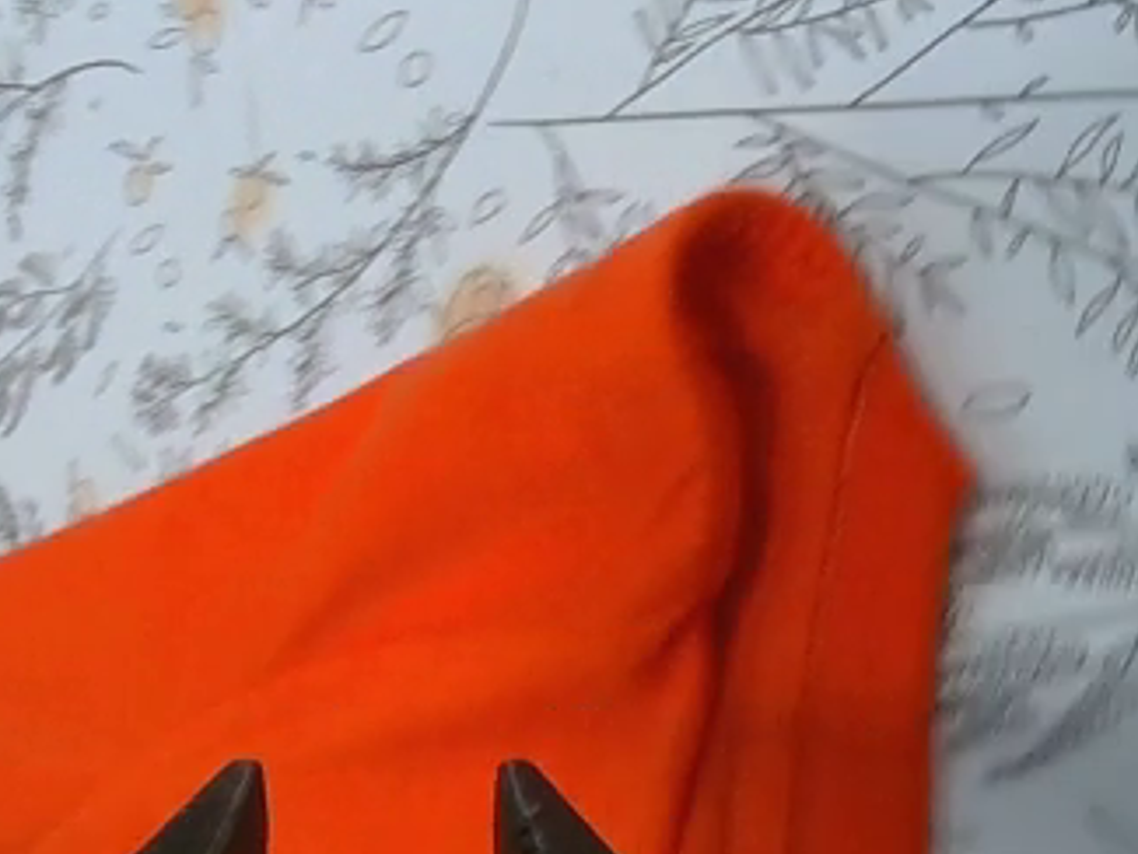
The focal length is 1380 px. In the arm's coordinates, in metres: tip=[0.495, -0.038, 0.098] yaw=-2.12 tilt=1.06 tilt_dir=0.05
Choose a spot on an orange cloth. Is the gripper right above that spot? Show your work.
Orange cloth: pixel (618, 544)
Where the gripper would land: (726, 726)
Gap right in the picture ≈ -0.016 m
Gap up in the picture ≈ 0.026 m
Picture right, in the arm's axes = (cos(yaw), sin(yaw)) = (cos(-2.12), sin(-2.12)) = (-0.522, -0.853)
Picture up, in the arm's axes = (-sin(yaw), cos(yaw)) = (0.853, -0.522)
Move = gap right · picture right + gap up · picture up = -0.016 · (-0.522, -0.853) + 0.026 · (0.853, -0.522) = (0.031, 0.000) m
Goal = tip + move = (0.495, -0.038) + (0.031, 0.000) = (0.526, -0.038) m
Distance to move = √(0.031² + 0.000²) = 0.031 m
Lined up (within 0.02 m)? 0.031 ≥ 0.02, so no
